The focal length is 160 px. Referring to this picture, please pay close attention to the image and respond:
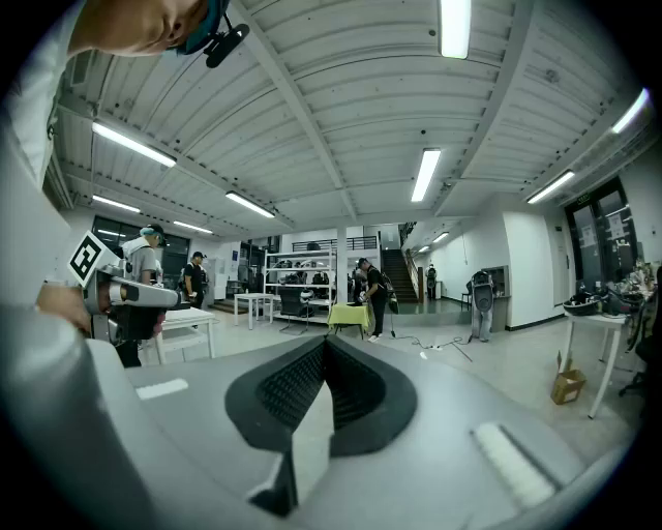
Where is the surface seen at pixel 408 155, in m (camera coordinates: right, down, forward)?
(1.664, -2.185, 2.670)

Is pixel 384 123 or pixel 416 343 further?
pixel 416 343

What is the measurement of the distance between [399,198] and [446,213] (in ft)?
7.076

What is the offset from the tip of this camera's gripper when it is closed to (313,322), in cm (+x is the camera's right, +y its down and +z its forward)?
(-50.7, 222.1, 543.8)

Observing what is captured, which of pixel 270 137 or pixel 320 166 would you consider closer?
pixel 270 137

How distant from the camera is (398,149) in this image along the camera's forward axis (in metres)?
2.548

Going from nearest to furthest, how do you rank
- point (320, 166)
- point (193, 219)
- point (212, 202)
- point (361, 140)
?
point (361, 140) < point (320, 166) < point (212, 202) < point (193, 219)

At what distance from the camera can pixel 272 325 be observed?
4934 mm

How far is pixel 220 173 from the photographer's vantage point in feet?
10.070

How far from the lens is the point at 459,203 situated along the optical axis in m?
4.098

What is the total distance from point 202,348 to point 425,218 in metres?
7.423

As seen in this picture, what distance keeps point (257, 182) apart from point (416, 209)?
5.232 meters

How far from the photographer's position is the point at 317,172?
3.378 meters

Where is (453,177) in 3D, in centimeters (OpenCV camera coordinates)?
(302.1, -200.9, 288.7)

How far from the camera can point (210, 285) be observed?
7.273 m

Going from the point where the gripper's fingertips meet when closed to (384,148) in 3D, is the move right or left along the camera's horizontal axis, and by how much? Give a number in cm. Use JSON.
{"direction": "right", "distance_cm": 111.2}

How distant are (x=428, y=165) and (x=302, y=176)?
9.007ft

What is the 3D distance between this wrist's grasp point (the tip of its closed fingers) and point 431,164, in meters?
3.161

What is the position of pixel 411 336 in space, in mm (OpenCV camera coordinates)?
(2308, 2101, 3778)

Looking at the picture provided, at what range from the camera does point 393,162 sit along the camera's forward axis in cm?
292.2

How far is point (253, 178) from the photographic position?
3462 mm

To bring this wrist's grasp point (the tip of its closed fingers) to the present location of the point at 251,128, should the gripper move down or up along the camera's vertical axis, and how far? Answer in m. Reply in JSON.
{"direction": "up", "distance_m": 2.330}

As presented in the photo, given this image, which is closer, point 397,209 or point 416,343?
point 416,343

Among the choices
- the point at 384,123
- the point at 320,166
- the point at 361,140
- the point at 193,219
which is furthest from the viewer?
the point at 193,219

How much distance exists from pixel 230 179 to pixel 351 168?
3.043 metres

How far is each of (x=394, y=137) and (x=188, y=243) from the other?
9682 millimetres

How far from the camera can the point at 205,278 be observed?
6378 mm
